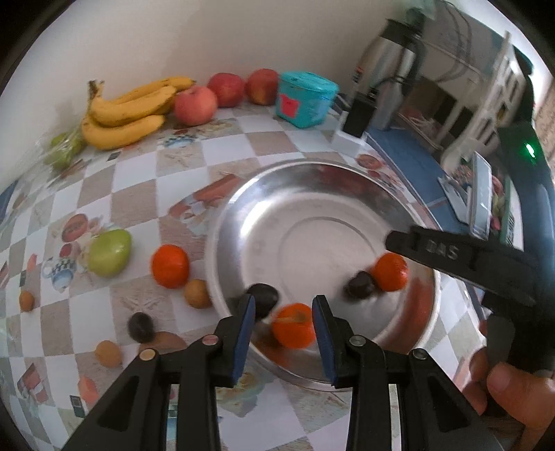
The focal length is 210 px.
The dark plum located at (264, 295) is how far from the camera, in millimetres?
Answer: Approximately 165 mm.
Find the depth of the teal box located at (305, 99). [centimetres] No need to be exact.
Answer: That's 27 cm.
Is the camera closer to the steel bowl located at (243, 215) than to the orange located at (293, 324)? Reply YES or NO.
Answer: NO
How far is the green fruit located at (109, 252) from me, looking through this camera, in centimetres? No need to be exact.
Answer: 15 cm or so.
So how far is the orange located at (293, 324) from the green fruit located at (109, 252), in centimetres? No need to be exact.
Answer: Looks like 17 cm.
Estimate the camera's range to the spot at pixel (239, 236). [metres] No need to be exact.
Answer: The camera is 0.20 m from the spot at pixel (239, 236).
